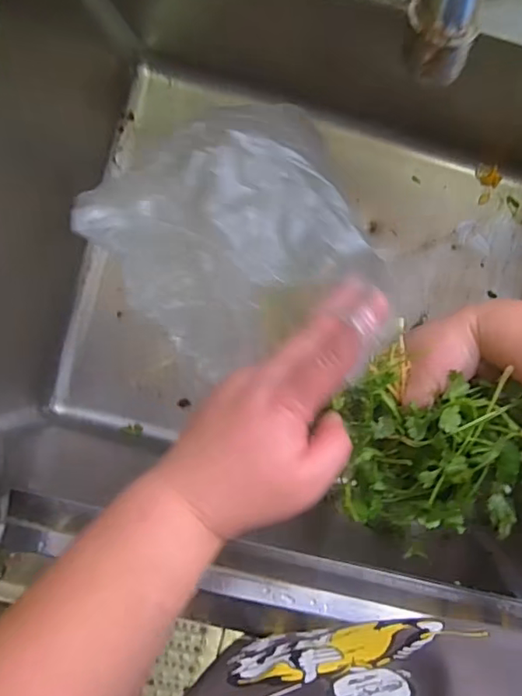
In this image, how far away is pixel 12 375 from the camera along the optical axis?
2.010 ft

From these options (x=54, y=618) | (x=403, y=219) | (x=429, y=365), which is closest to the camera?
(x=54, y=618)

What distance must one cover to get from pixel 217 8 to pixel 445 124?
26.2 cm

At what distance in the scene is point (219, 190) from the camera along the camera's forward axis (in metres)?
0.34

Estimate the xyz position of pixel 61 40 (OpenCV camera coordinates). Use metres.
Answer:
(-0.155, -0.254, 0.514)

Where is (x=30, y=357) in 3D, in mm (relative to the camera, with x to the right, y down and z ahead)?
(-225, 14, 626)

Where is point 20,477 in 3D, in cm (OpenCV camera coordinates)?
(-23.9, 14.1, 63.0)

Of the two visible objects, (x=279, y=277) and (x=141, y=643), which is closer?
(x=141, y=643)

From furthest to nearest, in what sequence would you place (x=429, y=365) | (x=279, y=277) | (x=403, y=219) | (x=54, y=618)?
(x=403, y=219), (x=429, y=365), (x=279, y=277), (x=54, y=618)

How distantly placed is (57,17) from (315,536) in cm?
52.7

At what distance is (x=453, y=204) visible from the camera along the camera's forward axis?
0.60m

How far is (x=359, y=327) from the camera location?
0.867ft

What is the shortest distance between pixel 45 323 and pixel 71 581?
407 millimetres

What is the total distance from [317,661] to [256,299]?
0.20 meters

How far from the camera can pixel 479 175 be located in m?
0.59

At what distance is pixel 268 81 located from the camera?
0.63 m

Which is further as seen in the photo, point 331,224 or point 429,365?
point 429,365

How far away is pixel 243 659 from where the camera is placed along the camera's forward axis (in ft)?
1.02

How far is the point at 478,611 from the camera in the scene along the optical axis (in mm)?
392

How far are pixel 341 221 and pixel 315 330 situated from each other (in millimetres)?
79

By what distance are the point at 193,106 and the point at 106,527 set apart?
20.16 inches

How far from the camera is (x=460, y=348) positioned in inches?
14.53
